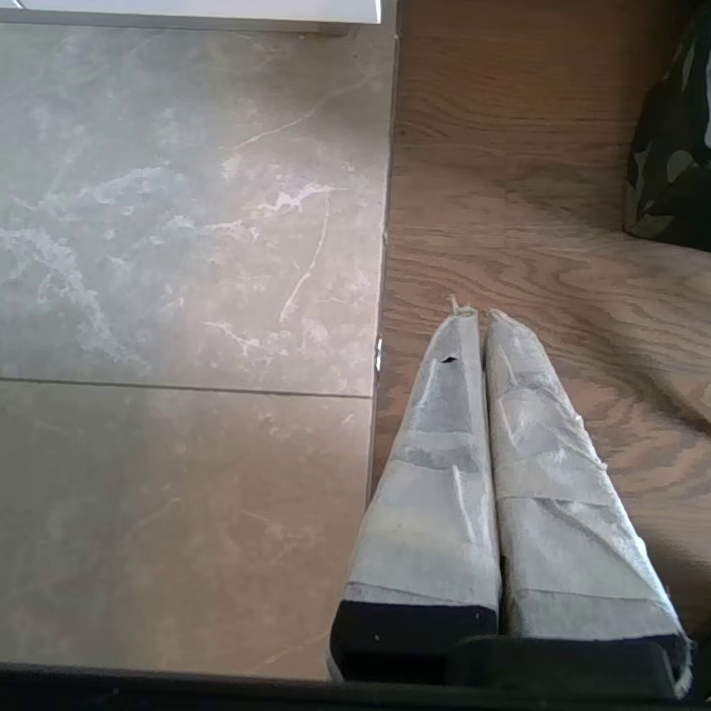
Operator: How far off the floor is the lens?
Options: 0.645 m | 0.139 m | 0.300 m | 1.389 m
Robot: 0.645 m
